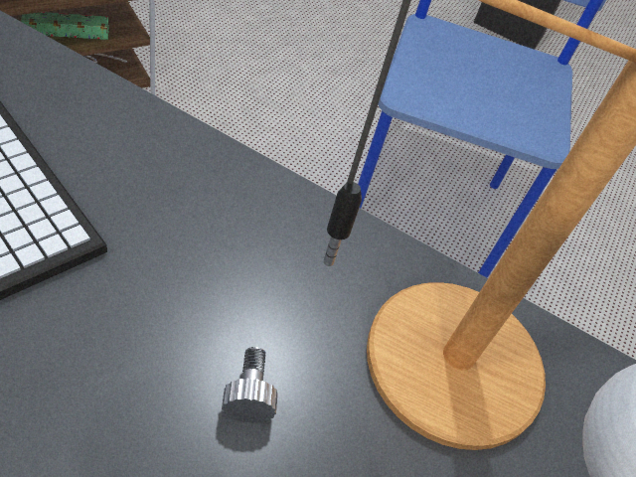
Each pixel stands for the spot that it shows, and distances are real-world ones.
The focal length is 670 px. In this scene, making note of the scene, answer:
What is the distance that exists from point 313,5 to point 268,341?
7.201 ft

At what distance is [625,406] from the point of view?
237 mm

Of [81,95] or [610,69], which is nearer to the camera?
[81,95]

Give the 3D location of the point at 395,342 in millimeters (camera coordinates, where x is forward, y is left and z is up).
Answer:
(534, -61, -83)

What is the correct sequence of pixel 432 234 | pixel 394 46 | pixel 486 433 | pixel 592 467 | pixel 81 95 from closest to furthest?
pixel 592 467 → pixel 394 46 → pixel 486 433 → pixel 81 95 → pixel 432 234

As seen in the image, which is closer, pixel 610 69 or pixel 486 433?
pixel 486 433

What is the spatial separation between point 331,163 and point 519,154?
661 millimetres

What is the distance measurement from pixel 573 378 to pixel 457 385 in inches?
4.48

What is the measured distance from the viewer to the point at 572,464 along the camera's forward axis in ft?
1.674

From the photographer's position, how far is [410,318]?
0.552 metres

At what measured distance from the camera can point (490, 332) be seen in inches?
19.11

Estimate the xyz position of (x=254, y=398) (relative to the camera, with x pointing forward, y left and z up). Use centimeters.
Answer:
(45.6, 4.3, -10.9)

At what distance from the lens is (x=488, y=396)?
519 mm

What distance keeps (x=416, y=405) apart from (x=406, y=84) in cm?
112.9

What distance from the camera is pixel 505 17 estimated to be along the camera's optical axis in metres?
2.558

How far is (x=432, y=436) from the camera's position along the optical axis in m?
0.494

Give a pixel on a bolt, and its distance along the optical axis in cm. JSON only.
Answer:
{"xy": [250, 392], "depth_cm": 45.9}

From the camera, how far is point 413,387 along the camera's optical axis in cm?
51.2
